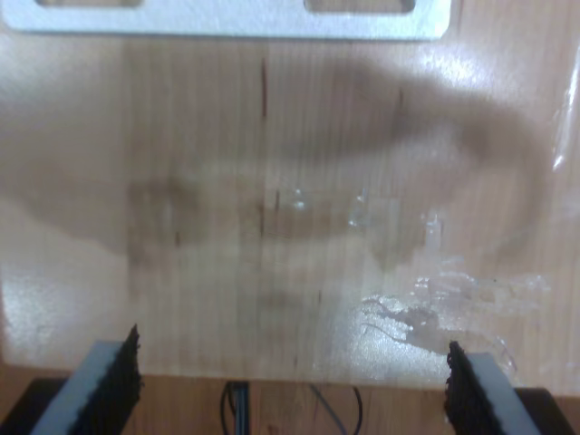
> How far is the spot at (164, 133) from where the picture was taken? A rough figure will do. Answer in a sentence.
The camera is separated from the spot at (164, 133) by 17 cm.
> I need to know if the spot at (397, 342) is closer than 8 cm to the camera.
no
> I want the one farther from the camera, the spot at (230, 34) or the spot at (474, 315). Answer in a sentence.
Comparing the spot at (474, 315) and the spot at (230, 34), the more distant object is the spot at (474, 315).
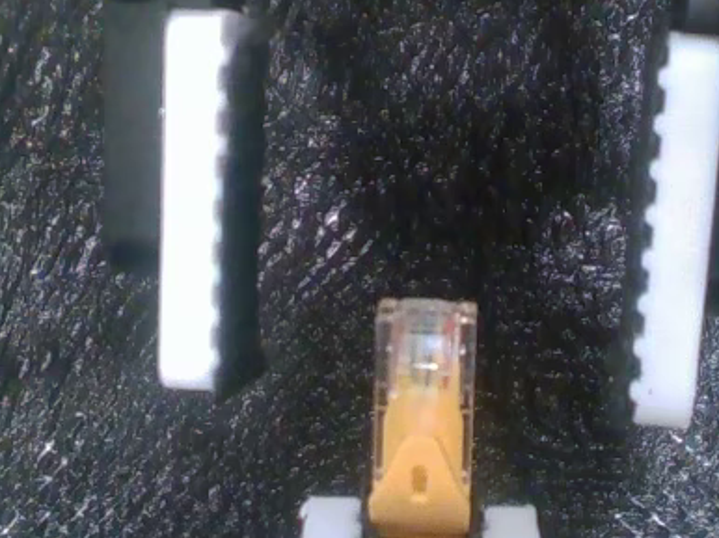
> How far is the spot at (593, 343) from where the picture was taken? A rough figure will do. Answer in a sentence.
The camera is separated from the spot at (593, 343) by 42 cm.
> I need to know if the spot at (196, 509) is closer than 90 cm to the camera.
yes
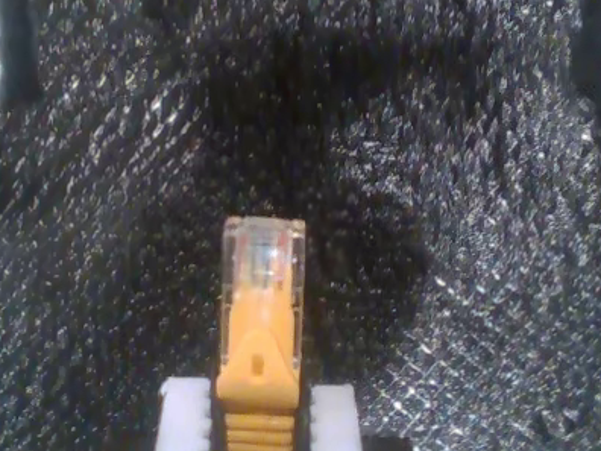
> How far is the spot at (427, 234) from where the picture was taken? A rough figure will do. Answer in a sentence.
The camera is separated from the spot at (427, 234) by 42 cm.
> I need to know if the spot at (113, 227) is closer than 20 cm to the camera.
no
